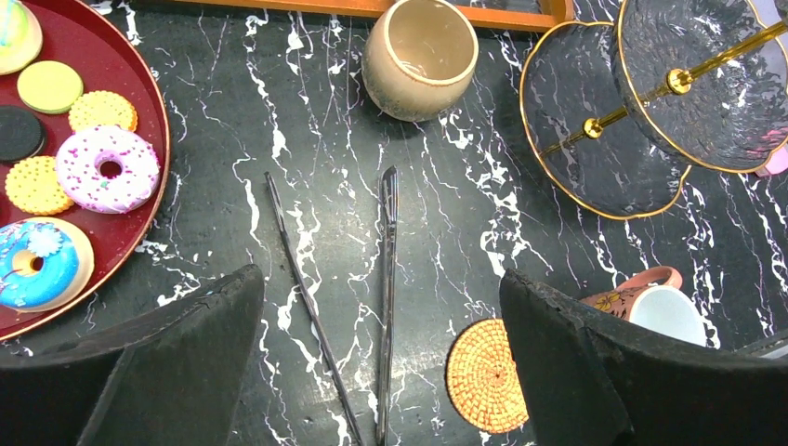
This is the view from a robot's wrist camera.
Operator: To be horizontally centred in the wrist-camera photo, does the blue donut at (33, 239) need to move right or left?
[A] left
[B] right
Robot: [B] right
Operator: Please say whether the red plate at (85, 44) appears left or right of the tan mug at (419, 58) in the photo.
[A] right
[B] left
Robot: [B] left
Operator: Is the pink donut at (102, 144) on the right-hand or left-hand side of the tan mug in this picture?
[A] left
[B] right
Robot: [A] left
